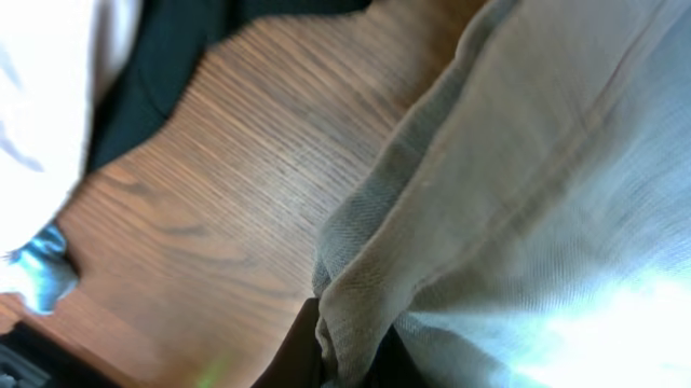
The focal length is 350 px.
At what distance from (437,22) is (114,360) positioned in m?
0.319

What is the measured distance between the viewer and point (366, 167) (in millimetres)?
146

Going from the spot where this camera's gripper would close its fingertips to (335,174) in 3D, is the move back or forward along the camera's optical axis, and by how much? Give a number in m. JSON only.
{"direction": "forward", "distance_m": 0.057}

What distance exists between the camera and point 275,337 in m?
0.207

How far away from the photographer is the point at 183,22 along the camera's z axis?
12.8 cm

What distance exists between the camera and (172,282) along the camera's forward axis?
21.1 cm

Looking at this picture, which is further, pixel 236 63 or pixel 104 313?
pixel 104 313

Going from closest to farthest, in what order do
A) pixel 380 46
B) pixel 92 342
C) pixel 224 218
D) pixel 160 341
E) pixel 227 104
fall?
pixel 380 46
pixel 227 104
pixel 224 218
pixel 160 341
pixel 92 342

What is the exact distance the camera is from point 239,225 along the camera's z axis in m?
0.178

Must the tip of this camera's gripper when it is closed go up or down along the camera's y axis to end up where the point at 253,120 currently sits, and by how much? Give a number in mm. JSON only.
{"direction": "up", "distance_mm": 66}

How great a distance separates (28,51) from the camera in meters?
0.123

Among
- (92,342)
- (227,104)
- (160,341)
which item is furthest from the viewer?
(92,342)

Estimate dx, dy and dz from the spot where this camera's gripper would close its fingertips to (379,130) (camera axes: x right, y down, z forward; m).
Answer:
(0.014, -0.059, 0.044)

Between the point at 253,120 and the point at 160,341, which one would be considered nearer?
the point at 253,120

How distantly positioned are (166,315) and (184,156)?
11.8 cm

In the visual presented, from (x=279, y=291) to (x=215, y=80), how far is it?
0.111 m

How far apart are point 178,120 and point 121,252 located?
105mm

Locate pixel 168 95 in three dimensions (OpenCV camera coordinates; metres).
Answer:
(-0.076, -0.043, 0.148)

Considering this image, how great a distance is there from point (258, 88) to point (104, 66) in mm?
56

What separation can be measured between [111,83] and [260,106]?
0.196ft

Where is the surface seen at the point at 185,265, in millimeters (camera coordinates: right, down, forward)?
(-93, 41, 202)

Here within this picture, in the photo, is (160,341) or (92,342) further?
(92,342)

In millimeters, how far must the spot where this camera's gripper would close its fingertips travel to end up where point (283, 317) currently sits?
114

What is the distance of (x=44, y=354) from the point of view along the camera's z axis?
0.899 feet

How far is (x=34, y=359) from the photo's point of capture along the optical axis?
10.63 inches

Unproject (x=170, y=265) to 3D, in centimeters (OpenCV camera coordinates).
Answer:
(-10.4, 4.1, 20.5)

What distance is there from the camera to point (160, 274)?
8.29 inches
